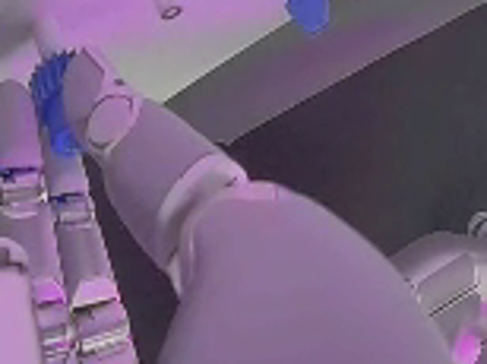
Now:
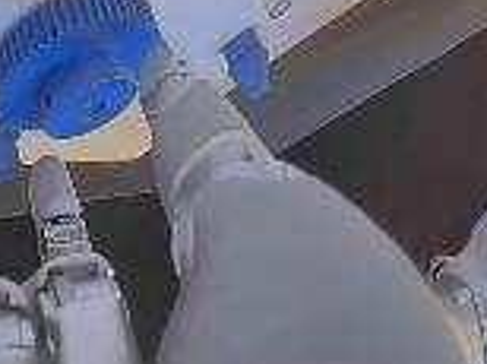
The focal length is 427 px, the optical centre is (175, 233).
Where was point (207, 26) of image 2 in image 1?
out of view
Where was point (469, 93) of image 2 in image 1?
[470, 63]
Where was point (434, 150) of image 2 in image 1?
[433, 118]
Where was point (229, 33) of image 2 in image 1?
out of view
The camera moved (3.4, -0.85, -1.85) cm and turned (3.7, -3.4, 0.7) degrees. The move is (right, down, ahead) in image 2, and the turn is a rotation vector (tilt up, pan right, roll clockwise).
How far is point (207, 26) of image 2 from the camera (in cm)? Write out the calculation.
In image 1: out of view, so can't triangulate
Depth by eye ~ 17.4 cm
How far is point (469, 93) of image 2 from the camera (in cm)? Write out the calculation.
In image 1: (470, 63)
Lens distortion: too large to triangulate
Depth by eye ~ 56.1 cm
